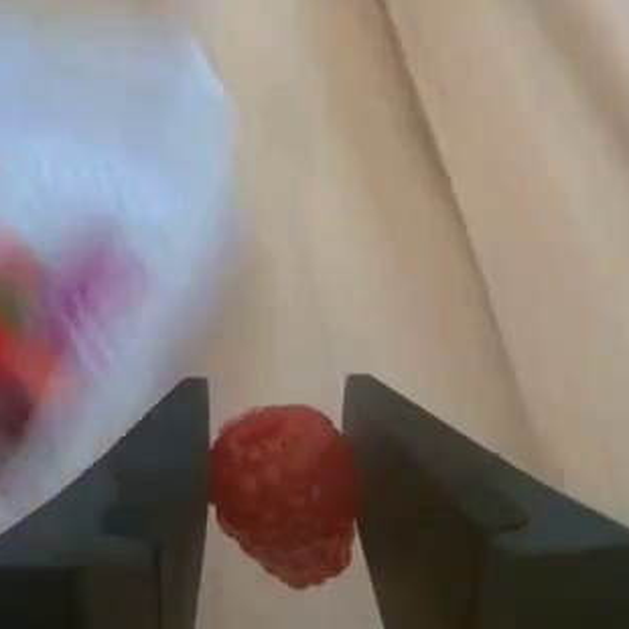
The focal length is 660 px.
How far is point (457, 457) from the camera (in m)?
0.07
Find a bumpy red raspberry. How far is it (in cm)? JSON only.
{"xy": [285, 490], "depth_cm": 9.4}
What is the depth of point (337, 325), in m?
0.25
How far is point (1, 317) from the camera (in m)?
0.28
